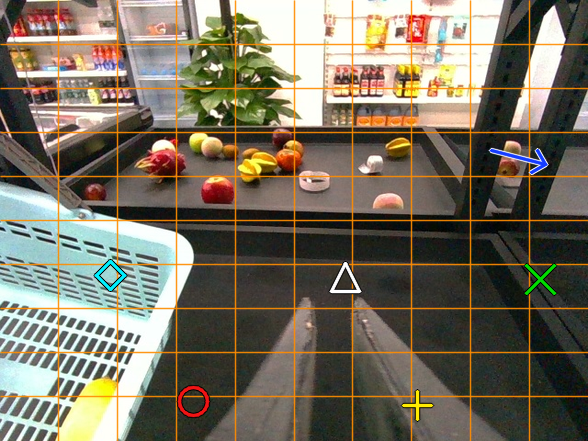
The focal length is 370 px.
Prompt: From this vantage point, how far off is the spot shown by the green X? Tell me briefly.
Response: Looks like 26.3 inches.

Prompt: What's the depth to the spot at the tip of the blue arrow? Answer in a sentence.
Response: That's 29.1 inches.

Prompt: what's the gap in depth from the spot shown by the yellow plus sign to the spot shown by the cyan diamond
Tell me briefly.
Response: by 15.8 inches

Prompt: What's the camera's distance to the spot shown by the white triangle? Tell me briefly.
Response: Looks like 30.9 inches.

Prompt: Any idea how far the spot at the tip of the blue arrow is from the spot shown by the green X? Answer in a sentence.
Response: It comes to 9.5 inches.

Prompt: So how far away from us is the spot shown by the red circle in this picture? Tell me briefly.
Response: Maybe 20.8 inches.

